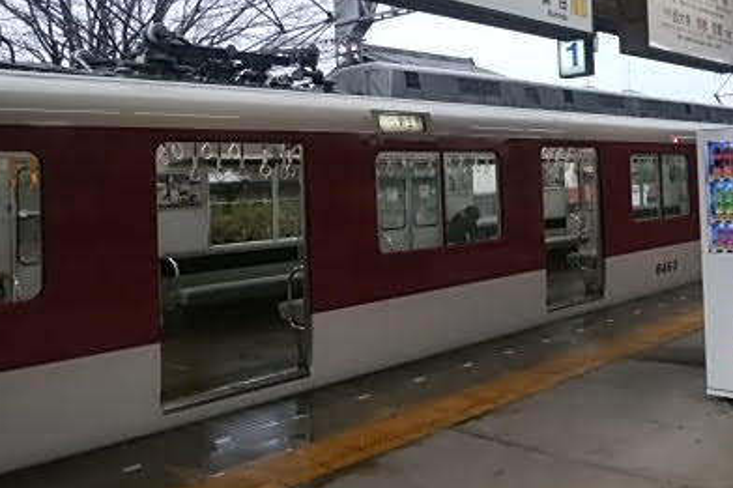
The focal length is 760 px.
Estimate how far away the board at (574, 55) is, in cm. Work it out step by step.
Opposite edges: (576, 39), (576, 78)
Physical size ≈ 34.4 cm
Apparent size = 78 - 39 = 39 px
Distance from the camera = focal length × physical size / apparent size = 760 × 34.4 / 39 = 670.4 cm
